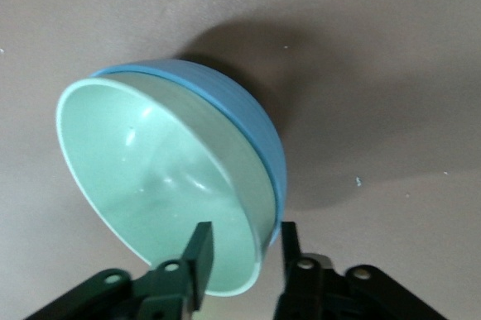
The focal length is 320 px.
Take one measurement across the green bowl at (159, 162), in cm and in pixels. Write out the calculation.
Physical size ≈ 12.0 cm
Edges: (77, 81), (261, 266)
Size in pixels = √((261 − 77)² + (266 − 81)²) = 261 px
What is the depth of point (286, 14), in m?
0.17
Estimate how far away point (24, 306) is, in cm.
44.7
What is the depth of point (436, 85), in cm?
16.2
